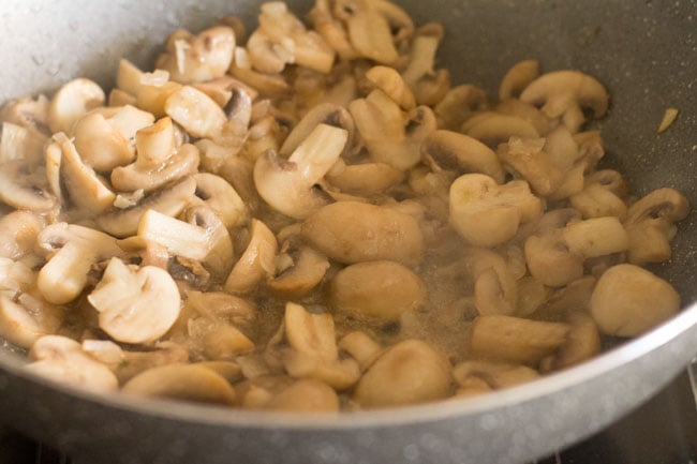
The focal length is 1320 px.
Of point 657,342 and the mushroom cap at 364,234, the camera is closer to point 657,342.
In the depth comparison of point 435,310 and point 393,50, the closer one is point 435,310.
The browned mushroom slice at 150,201 appears at a camera distance of 444 millimeters.
The 3D distance between the browned mushroom slice at 150,201 and the mushroom cap at 364,234 comes to 74 millimeters.
The depth of point 295,87 is 506 millimeters.
The 3D distance between point 435,310 and point 657,342 comes to 95 millimeters.
